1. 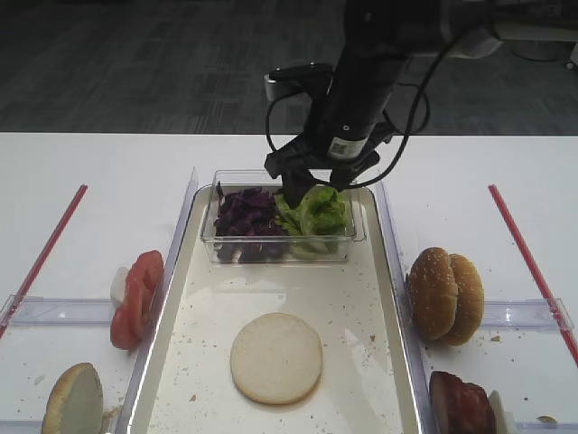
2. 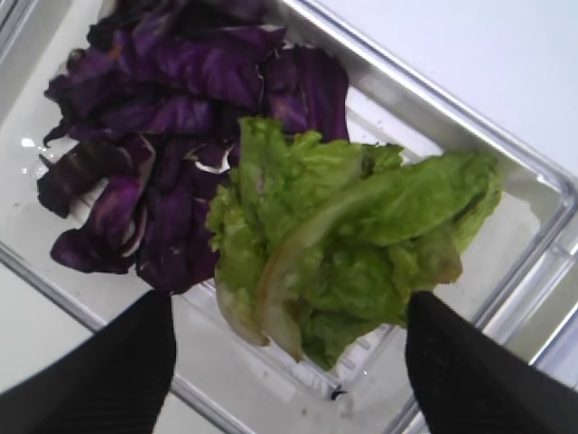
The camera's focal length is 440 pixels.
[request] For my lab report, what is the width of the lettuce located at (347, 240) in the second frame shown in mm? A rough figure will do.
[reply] 100
